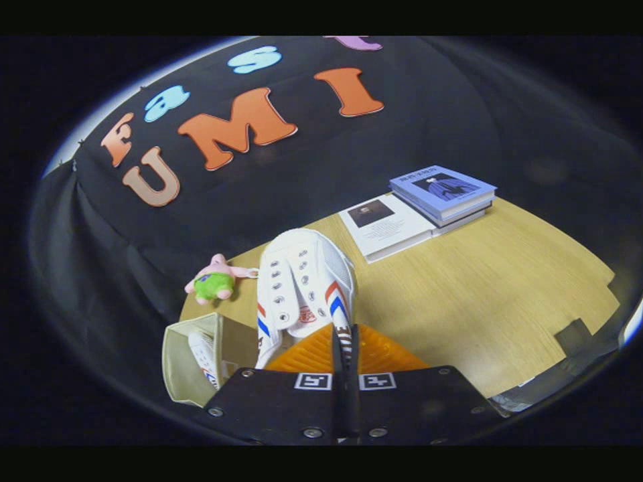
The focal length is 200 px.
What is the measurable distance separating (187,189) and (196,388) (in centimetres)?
65.3

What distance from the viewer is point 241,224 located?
2.368 feet

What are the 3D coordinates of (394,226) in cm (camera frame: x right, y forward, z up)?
(16.5, 43.1, 3.4)

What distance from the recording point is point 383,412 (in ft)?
0.151

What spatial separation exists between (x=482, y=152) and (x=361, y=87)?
0.602 m

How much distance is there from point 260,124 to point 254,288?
0.499 meters

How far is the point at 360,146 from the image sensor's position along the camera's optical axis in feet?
1.984

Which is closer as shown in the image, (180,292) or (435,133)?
(435,133)

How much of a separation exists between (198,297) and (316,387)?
1.846 ft

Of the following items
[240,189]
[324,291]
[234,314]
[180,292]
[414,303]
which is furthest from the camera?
[180,292]

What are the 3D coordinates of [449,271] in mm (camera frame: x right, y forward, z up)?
(231, 302, -54)

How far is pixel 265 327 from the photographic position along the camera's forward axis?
0.133 m

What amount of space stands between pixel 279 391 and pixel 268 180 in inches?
26.06

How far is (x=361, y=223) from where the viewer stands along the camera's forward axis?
495 mm

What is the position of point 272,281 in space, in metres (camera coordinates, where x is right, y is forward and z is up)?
(-0.040, 0.155, -0.033)

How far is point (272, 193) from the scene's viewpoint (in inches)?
26.36

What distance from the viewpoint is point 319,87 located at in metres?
0.486

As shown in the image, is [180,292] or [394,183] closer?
[394,183]

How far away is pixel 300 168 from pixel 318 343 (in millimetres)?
610

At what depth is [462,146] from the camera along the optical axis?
60.0 cm

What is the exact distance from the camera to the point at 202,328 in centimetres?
28.2

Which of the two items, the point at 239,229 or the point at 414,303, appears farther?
the point at 239,229

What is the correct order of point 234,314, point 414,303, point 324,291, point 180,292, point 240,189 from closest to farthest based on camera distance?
point 324,291, point 414,303, point 234,314, point 240,189, point 180,292
